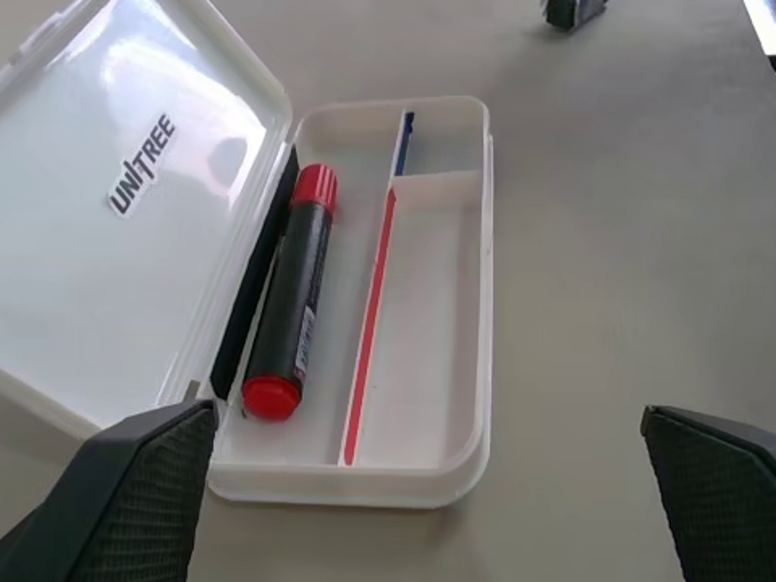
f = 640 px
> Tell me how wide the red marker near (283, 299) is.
1.7 centimeters
